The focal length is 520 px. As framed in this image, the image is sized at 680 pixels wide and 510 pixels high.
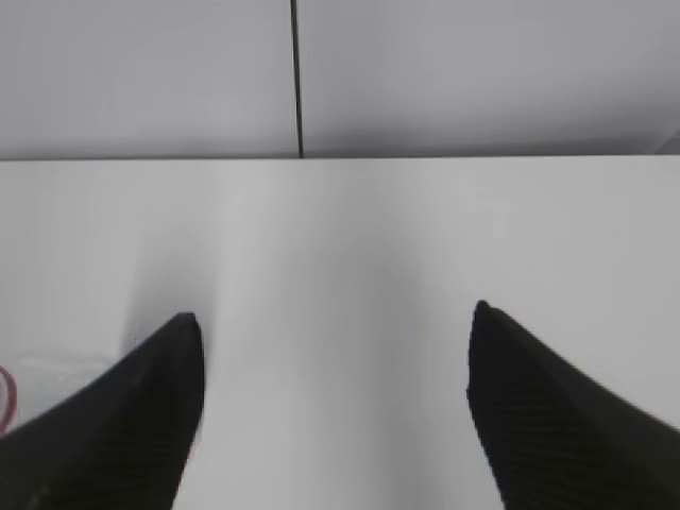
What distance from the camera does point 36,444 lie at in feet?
0.23

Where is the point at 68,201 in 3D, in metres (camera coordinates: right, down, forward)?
(-0.225, -0.028, 0.432)

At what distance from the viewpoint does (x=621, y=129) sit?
50.7cm

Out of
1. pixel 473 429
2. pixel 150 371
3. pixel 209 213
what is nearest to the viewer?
pixel 150 371

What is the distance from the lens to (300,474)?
0.35m

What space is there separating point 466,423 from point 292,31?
29.8 centimetres

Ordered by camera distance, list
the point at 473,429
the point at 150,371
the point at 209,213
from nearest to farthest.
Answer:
1. the point at 150,371
2. the point at 473,429
3. the point at 209,213

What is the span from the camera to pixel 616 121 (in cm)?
49.4

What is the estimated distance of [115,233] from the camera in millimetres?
421

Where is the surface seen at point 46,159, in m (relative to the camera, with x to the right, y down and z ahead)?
(-0.269, -0.069, 0.477)

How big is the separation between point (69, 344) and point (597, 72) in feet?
1.50

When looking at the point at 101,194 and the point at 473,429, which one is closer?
the point at 473,429

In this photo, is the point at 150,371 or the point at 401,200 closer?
the point at 150,371

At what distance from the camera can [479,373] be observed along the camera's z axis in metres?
0.12

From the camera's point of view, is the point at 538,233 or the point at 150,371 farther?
the point at 538,233

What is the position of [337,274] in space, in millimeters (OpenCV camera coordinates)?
(-4, 31, 414)

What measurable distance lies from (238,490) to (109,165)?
28.1cm

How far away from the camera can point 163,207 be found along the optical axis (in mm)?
433

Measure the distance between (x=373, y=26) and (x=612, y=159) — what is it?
0.854ft

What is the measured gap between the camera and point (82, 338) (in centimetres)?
38.4

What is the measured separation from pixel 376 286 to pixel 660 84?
0.30 meters

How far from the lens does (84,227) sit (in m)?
0.42

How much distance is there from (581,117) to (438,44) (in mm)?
187
